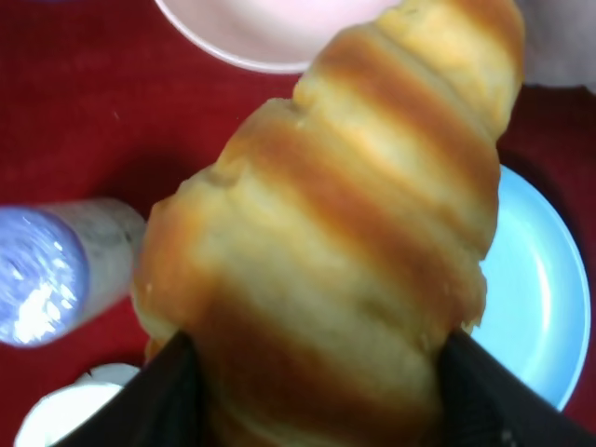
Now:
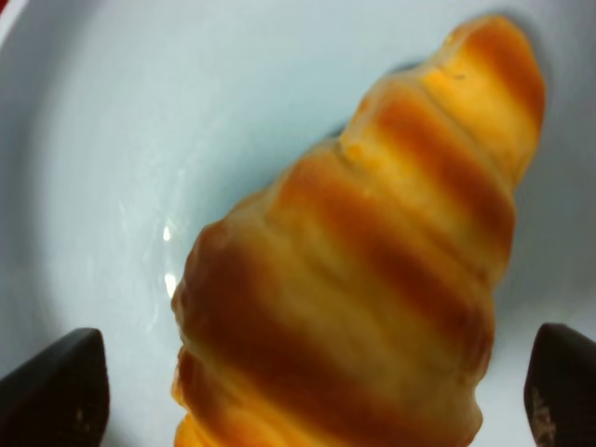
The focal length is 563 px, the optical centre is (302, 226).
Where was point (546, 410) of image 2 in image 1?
on the gripper
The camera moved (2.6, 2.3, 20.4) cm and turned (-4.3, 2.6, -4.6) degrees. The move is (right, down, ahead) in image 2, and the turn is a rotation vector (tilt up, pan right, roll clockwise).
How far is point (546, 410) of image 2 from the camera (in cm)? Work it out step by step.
Match in image 1: it moves with the camera, so can't triangulate
Depth ≈ 10.7 cm
